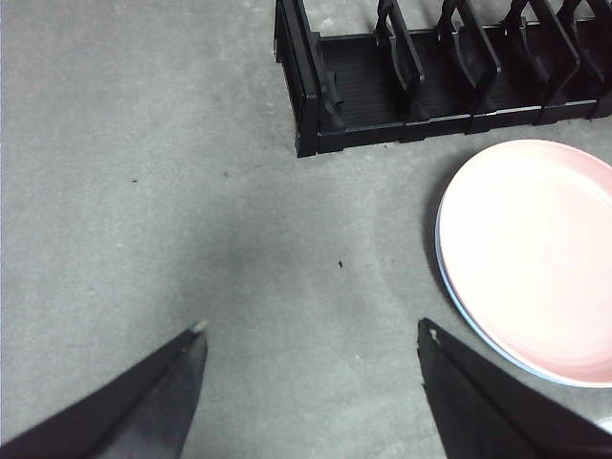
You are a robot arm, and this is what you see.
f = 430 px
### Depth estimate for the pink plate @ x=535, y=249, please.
363 millimetres.

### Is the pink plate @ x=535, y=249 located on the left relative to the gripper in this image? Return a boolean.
False

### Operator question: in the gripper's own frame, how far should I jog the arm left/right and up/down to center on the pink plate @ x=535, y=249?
184 millimetres right; 71 millimetres down.

